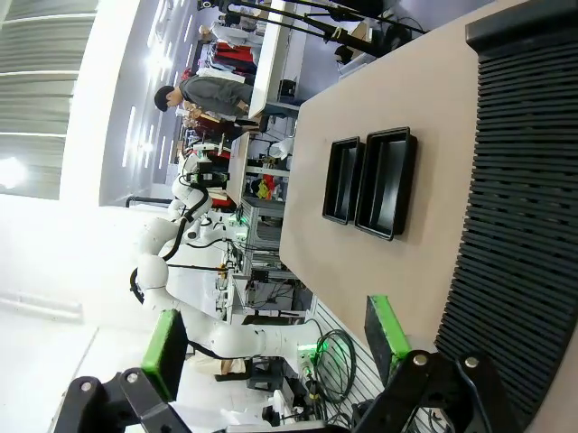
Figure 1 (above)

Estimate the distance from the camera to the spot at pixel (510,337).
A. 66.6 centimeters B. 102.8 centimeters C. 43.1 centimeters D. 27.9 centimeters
D
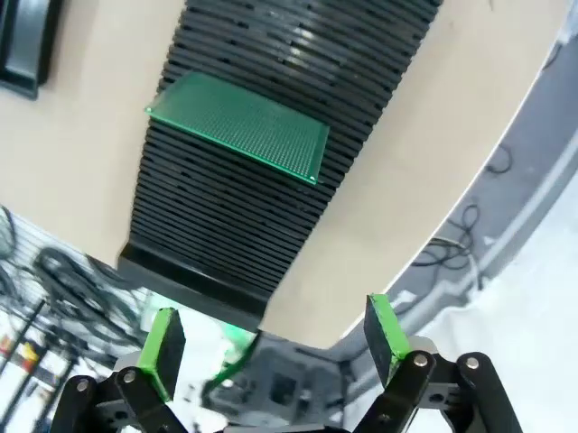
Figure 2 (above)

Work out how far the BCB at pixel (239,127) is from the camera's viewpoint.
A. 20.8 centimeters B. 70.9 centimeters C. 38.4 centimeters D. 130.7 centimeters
A
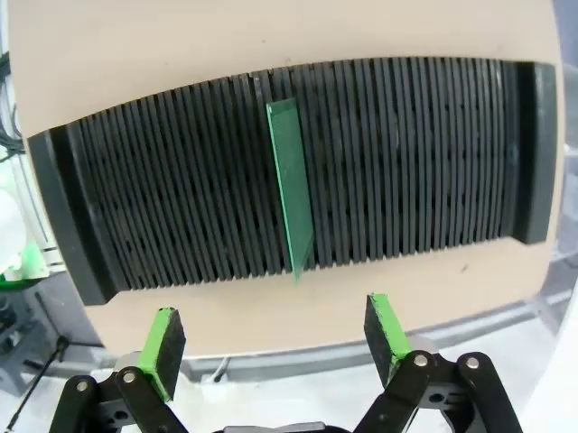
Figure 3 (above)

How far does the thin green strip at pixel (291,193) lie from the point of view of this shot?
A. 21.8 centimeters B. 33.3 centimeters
A
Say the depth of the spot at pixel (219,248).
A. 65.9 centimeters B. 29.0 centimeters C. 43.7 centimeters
B
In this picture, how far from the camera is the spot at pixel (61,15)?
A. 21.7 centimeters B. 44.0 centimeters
A
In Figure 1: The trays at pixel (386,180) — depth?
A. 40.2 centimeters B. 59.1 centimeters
B
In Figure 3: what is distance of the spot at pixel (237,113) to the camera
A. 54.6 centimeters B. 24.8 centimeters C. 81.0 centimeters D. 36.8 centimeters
B
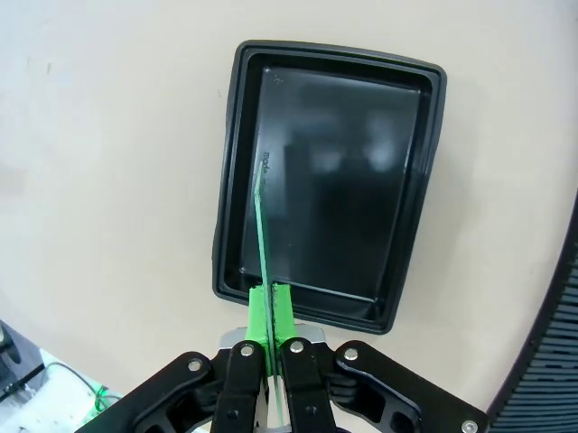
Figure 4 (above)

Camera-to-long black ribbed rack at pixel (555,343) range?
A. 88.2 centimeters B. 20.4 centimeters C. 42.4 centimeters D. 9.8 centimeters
B
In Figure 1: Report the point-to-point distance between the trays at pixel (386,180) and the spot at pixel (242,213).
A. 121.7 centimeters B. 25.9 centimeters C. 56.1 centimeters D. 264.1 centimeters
D
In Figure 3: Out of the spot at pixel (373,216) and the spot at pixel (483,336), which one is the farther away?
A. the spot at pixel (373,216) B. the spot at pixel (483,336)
B
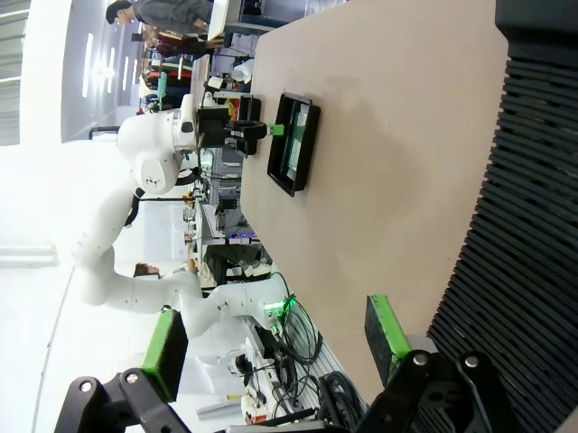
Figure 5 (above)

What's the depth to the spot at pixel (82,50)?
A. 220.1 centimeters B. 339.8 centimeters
B
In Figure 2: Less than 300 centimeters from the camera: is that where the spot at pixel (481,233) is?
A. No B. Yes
B
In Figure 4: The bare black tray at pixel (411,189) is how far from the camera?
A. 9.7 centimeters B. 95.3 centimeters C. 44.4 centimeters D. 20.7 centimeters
D
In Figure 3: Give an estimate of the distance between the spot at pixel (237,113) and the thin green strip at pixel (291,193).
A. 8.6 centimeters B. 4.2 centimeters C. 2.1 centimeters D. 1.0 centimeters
A
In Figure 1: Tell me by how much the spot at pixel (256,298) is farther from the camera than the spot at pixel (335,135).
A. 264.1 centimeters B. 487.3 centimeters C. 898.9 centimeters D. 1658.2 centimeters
A
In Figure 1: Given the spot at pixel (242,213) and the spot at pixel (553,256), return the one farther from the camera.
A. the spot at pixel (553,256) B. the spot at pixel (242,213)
B
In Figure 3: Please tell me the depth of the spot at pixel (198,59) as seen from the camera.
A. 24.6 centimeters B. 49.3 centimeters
A
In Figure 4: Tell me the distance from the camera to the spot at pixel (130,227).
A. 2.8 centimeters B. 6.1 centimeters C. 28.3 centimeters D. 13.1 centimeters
C
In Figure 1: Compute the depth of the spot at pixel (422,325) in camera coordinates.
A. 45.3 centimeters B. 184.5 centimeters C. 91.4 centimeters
A
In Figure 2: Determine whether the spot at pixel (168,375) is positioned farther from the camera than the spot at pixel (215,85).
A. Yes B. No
B
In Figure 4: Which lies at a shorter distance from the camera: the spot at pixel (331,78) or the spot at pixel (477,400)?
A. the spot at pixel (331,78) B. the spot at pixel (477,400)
A
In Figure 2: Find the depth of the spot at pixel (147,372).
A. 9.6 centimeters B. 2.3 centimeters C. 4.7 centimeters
A
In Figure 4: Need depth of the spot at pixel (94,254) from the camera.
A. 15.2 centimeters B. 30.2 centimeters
B
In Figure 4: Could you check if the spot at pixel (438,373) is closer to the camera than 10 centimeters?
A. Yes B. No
B
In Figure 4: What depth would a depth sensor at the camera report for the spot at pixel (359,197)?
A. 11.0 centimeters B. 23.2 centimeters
B
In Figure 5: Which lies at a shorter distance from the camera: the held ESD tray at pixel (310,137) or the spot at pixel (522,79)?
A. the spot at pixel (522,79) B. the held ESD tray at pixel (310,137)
A
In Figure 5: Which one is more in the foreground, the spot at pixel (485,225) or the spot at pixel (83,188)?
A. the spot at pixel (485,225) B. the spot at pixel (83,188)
A
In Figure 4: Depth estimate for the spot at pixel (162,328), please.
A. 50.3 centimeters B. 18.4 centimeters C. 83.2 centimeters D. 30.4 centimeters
D
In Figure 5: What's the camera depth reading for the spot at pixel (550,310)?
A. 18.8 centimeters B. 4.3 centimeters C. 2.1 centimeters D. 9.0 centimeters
A
